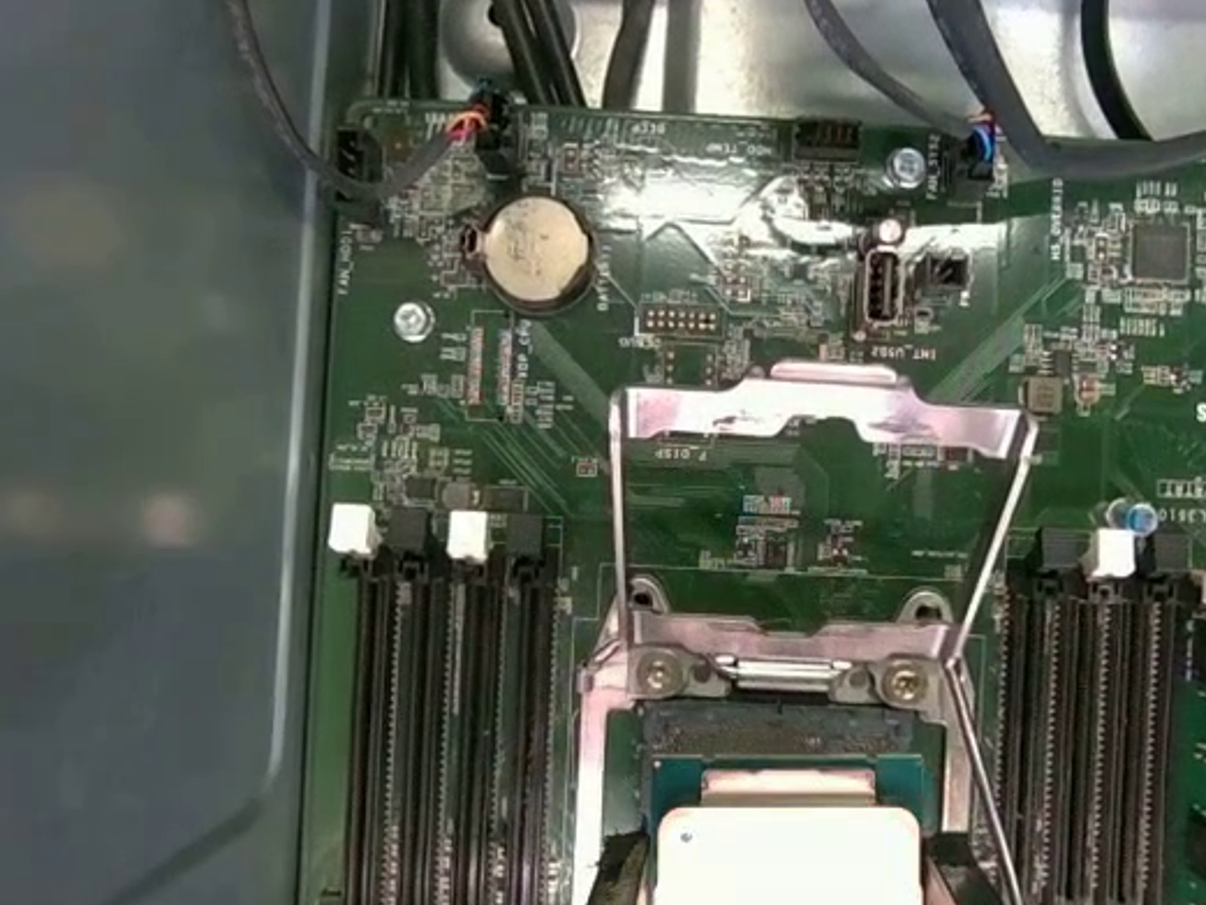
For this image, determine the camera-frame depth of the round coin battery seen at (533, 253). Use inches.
6.8 in
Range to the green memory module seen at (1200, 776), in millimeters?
166 mm
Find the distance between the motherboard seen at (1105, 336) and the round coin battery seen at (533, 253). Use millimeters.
113 mm
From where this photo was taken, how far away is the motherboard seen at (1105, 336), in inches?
7.2 in
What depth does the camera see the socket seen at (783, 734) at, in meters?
0.155 m
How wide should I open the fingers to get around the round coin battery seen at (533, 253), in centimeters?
2.1 cm
